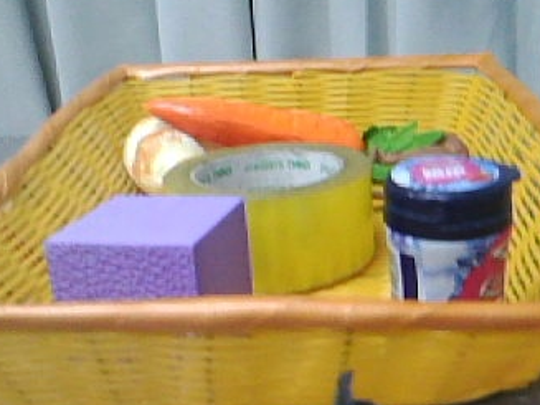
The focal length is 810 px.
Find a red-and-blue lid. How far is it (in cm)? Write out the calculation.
Location: (451, 223)
Edges: (387, 197), (511, 197)
Size in pixels = 511 - 387 = 124 px
Physical size ~ 4.4 cm
Depth = focal length * physical size / size in pixels = 810 * 4.4 / 124 = 28.7 cm
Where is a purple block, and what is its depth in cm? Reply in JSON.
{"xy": [147, 250], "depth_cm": 29.3}
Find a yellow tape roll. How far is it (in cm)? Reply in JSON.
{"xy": [279, 212], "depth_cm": 38.1}
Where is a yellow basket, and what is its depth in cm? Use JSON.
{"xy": [240, 349], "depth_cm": 26.2}
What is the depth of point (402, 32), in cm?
70.8
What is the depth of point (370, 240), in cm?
42.6
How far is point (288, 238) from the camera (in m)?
0.39
